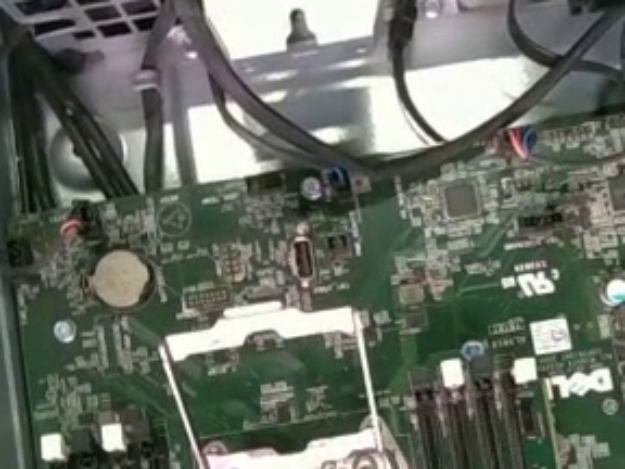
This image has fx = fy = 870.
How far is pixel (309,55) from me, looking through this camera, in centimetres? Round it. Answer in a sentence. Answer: The range from the camera to pixel (309,55) is 24 cm.
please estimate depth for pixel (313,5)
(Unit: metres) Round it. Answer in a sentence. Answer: Along the camera's viewing axis, pixel (313,5) is 0.24 m out.
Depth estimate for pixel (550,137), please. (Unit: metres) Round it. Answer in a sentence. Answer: Along the camera's viewing axis, pixel (550,137) is 0.31 m out.
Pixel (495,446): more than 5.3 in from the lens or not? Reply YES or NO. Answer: YES
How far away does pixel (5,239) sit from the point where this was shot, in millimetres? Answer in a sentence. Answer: Seen from the camera, pixel (5,239) lies at a depth of 318 mm.
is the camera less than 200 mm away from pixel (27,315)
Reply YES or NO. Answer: NO
